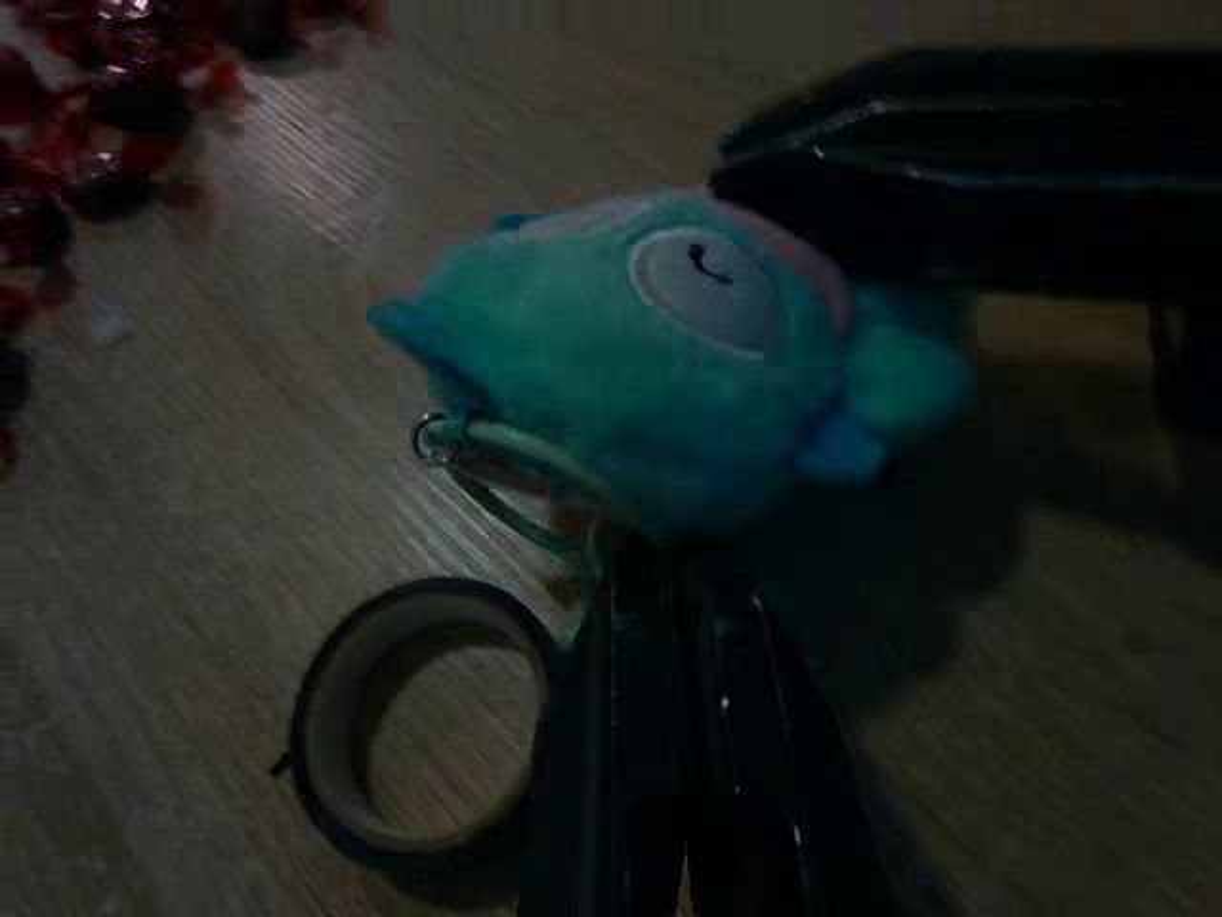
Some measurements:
Question: Assuming the axes x right, y down, z forward, what is the location of the plush in cm relative to the camera?
Answer: 0.5, -1.2, 9.6

Question: Tell me the coordinates of the tape roll in the camera's frame of reference, where the axes are x right, y down, z forward, in cm.
Answer: -3.4, 4.3, 13.1

